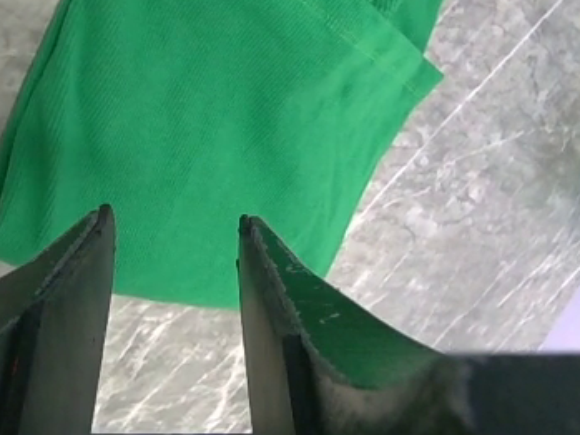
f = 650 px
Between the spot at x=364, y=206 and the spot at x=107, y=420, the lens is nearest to the spot at x=107, y=420.
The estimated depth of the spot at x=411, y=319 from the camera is 20.4 inches.
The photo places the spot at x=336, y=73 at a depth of 10.6 inches.
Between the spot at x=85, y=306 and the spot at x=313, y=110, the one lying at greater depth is the spot at x=313, y=110.
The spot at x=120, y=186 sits 9.4 inches from the camera.
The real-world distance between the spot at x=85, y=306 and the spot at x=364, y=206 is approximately 11.6 inches.
